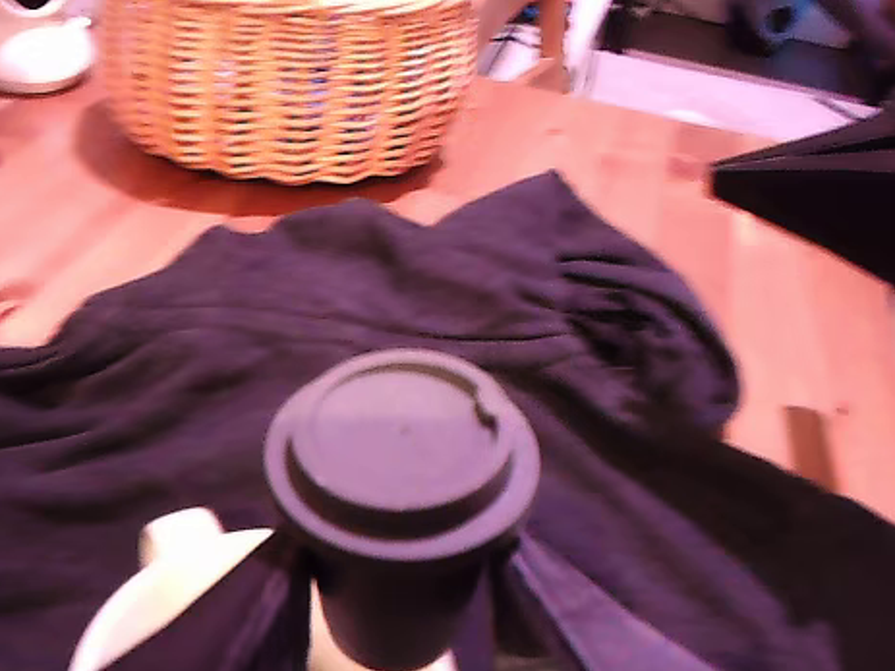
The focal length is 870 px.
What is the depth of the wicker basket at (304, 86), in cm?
49.7
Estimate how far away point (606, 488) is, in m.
0.323
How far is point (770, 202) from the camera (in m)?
0.286
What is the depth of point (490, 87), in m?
0.679
